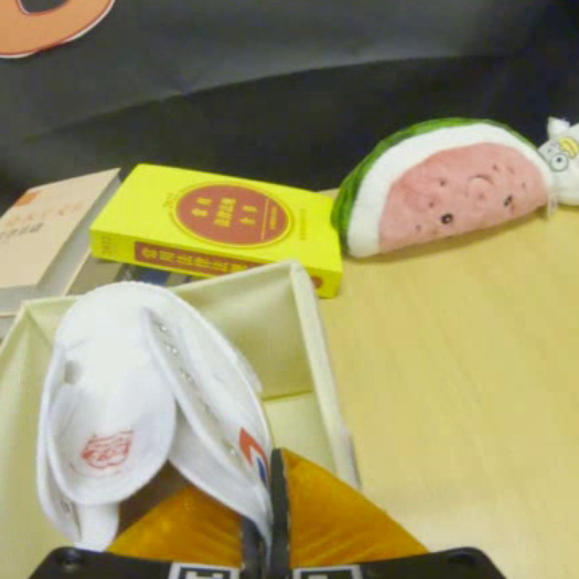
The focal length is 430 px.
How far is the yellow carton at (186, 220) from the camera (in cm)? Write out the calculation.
True span: about 26.9 cm
Opposite edges: (103, 207), (339, 246)
Span in the image = sqrt((339 - 103)^2 + (246 - 207)^2) = 239 px
Distance from the camera = focal length * true span / span in the image = 430 * 26.9 / 239 = 48.4 cm
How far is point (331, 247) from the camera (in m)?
0.468
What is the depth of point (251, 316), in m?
0.255
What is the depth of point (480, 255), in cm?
48.4
